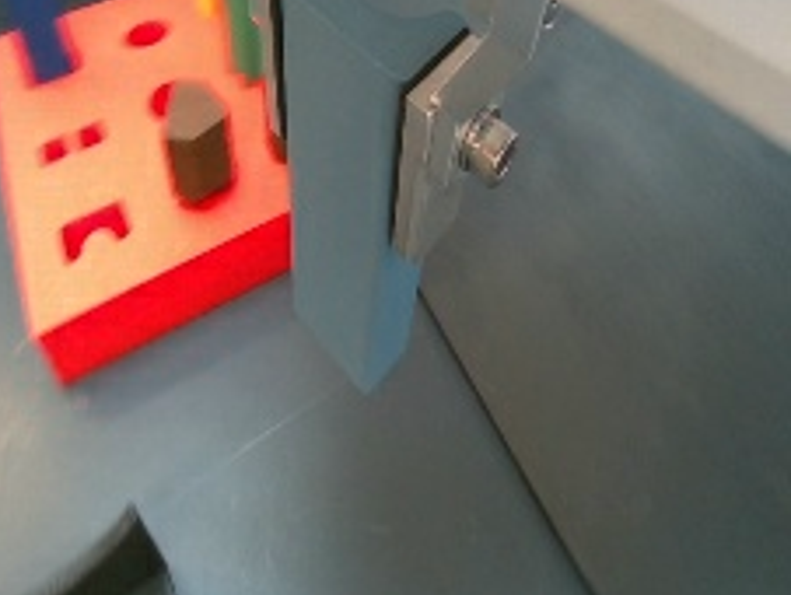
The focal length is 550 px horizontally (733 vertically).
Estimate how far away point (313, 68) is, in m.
0.129
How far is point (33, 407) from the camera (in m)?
0.350
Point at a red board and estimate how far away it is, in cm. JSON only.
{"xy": [106, 257], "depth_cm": 34.3}
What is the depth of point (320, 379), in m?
0.367
